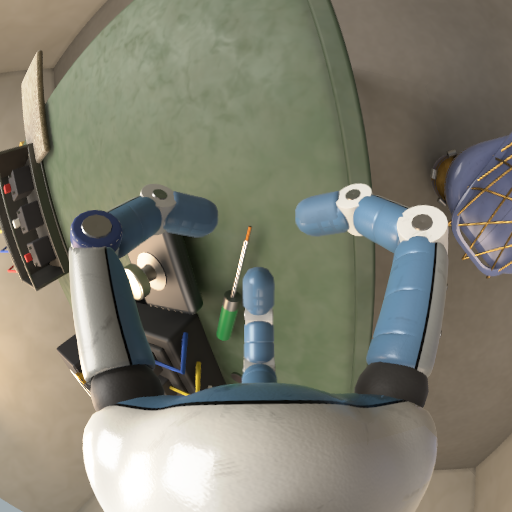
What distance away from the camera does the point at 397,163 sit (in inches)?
32.63

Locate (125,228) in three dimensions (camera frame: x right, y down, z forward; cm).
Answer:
(-4.4, -0.9, 7.6)

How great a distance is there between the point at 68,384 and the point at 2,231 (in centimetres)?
205.7

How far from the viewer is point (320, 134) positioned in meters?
0.239

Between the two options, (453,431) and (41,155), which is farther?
(453,431)

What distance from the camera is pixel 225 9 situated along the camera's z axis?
205 mm

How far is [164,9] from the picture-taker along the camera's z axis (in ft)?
0.747

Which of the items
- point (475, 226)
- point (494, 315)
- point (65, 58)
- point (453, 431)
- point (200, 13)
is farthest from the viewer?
point (65, 58)

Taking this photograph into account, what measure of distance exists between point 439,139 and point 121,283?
3.550 feet

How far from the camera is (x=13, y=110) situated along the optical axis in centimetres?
123.3

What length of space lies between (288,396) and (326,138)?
26.2 cm

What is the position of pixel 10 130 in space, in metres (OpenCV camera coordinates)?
(-2.221, -1.135, 1.266)

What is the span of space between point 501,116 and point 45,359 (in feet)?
11.586

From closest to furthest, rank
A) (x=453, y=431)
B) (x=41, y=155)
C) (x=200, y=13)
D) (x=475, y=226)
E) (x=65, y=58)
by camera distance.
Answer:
(x=200, y=13), (x=41, y=155), (x=475, y=226), (x=453, y=431), (x=65, y=58)

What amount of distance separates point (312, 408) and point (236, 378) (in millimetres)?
524

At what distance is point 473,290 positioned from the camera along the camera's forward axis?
2.782 feet

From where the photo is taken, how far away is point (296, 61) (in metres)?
0.212

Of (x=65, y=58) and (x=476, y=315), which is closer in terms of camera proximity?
(x=476, y=315)

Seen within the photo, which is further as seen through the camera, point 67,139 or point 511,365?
point 511,365

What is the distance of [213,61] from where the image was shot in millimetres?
246

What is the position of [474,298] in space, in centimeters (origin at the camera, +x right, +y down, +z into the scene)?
(103.5, 20.1, 85.6)

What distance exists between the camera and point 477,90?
53.4cm

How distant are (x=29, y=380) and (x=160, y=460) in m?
2.794
